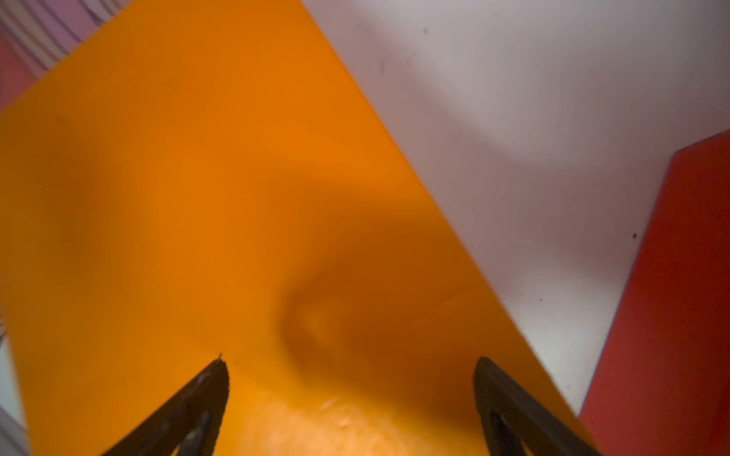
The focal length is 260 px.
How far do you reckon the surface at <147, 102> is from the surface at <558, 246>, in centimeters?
32.1
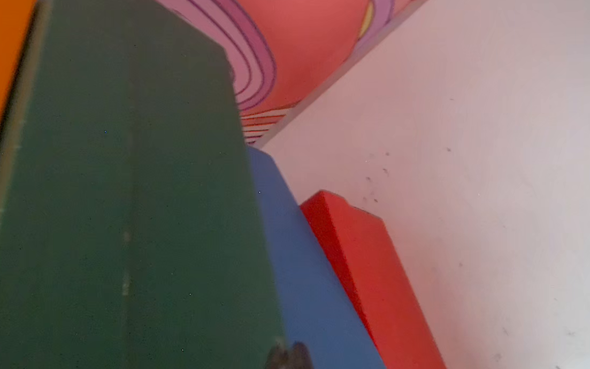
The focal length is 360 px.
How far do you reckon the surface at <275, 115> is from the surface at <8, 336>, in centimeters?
53.0
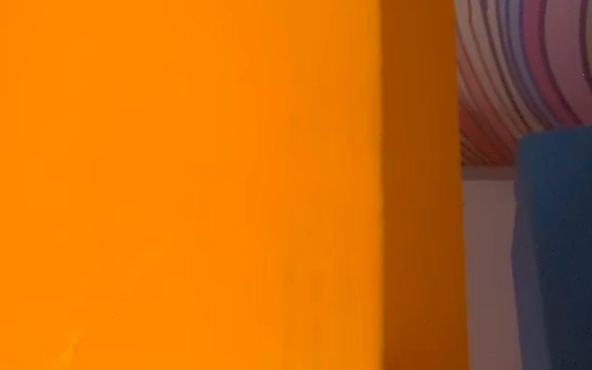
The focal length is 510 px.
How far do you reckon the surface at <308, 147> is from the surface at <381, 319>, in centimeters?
2.5
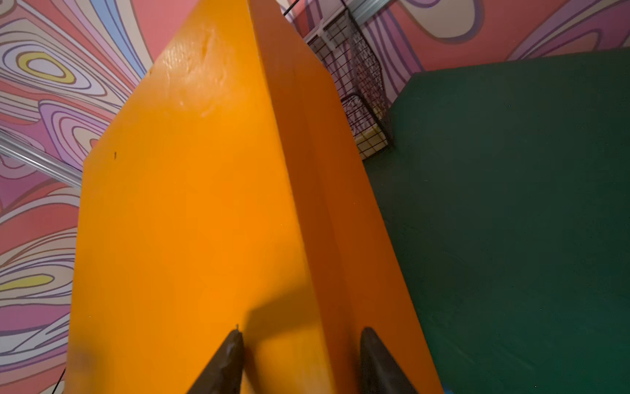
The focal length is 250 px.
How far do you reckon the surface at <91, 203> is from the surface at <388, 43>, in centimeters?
41.5
